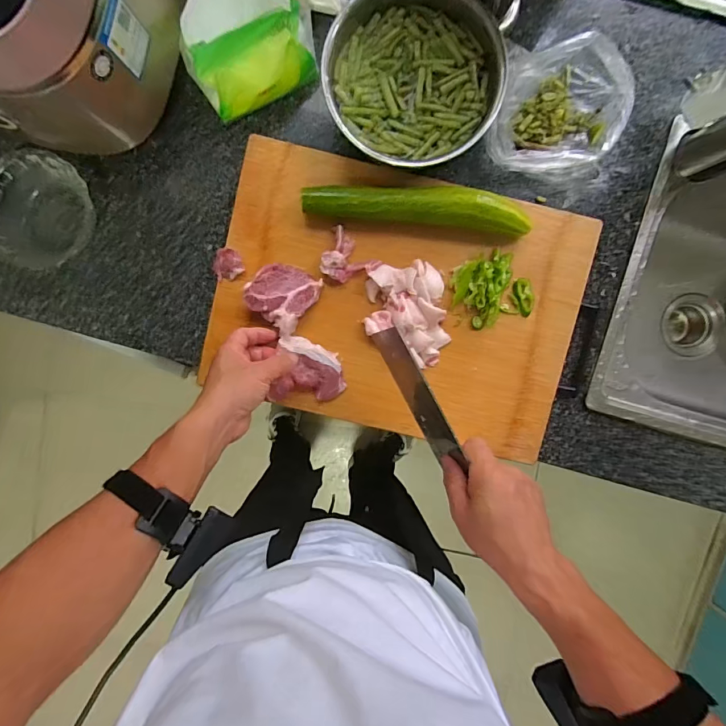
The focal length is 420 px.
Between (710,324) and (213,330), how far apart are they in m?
0.84

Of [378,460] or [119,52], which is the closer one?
[119,52]

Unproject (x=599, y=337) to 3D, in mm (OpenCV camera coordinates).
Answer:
(304, -33, 538)

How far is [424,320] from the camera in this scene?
0.51 metres

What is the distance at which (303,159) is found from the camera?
20.14 inches

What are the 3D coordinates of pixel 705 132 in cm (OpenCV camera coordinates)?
(39.9, -26.9, 48.9)

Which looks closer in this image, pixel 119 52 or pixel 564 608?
pixel 564 608

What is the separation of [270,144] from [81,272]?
290mm

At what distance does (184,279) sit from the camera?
53.9 cm

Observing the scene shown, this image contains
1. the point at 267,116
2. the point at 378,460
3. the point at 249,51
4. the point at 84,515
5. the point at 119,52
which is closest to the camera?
the point at 84,515

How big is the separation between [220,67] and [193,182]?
0.13 m

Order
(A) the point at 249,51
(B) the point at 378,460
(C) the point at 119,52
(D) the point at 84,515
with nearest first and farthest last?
(D) the point at 84,515 → (C) the point at 119,52 → (A) the point at 249,51 → (B) the point at 378,460

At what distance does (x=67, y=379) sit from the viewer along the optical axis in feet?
4.43

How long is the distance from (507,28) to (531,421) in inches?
19.10

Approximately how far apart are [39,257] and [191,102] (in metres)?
0.27

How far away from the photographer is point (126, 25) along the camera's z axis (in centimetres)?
38.8

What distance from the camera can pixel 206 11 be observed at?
1.459 feet

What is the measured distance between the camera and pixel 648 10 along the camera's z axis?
52.3cm

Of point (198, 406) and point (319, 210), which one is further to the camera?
point (319, 210)

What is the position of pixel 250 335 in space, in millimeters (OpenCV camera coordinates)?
(-132, -32, 490)

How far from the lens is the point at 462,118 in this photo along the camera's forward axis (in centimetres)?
47.2

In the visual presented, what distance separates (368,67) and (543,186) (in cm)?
25.2

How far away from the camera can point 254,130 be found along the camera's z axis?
1.728 feet
